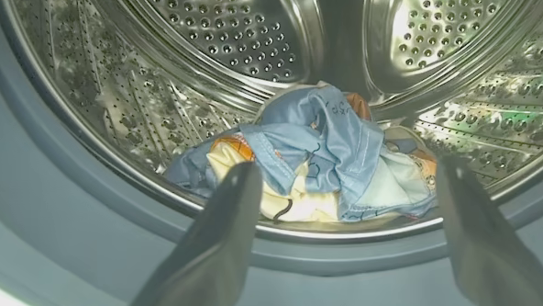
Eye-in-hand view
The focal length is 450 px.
Query: How far is it from the clothes near (316, 154) over to pixel (527, 158)?
Result: Approx. 137 millimeters.
Query: Estimate how far from the lens pixel (226, 208) is.
Result: Approx. 91 millimeters.
Query: the depth at the clothes near (316, 154)?
Result: Approx. 301 millimeters.
Query: From the camera's point of view, is pixel (509, 41) more than 200 millimeters away? Write 1 for yes and 0 for no.
Result: 1
Query: Pixel (527, 158) is how far from the camera?
Result: Approx. 259 millimeters.
Query: Depth of pixel (324, 151) from the viewer?
Result: Approx. 301 millimeters.
Query: what is distance between pixel (496, 5) and pixel (324, 151)
Result: Approx. 298 millimeters.
